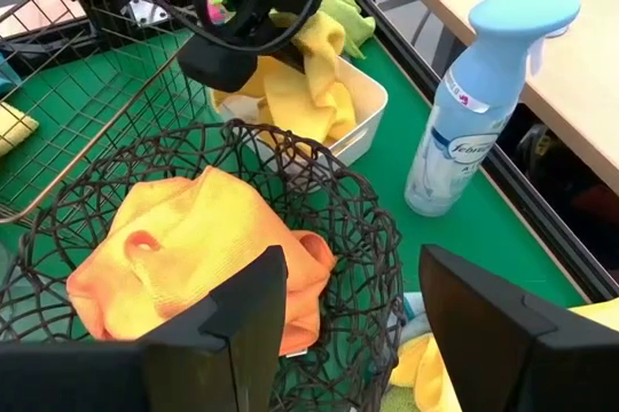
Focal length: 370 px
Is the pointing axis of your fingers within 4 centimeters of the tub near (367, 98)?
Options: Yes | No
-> No
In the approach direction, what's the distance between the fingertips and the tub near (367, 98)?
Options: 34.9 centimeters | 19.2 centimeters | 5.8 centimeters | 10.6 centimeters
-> 34.9 centimeters
